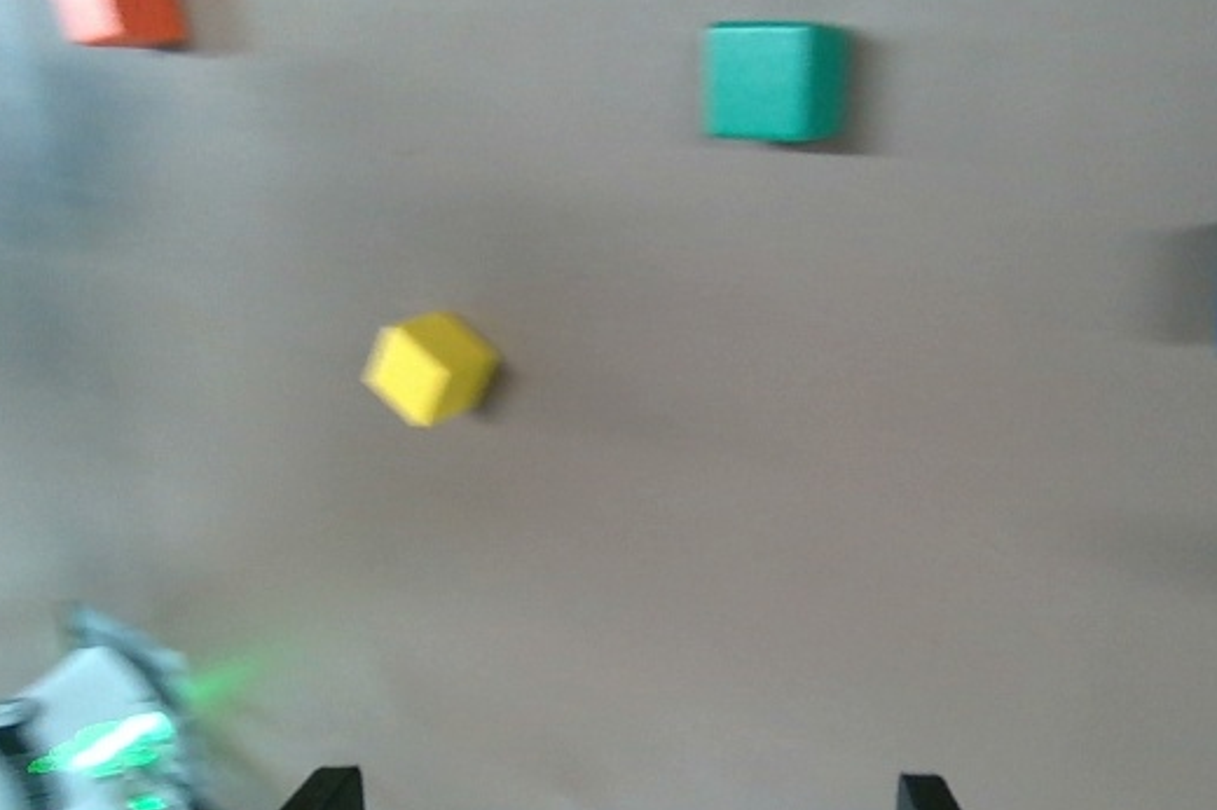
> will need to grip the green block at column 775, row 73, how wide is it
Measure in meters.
Approximately 0.05 meters.
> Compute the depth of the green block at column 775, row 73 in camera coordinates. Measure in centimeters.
Approximately 39 centimeters.
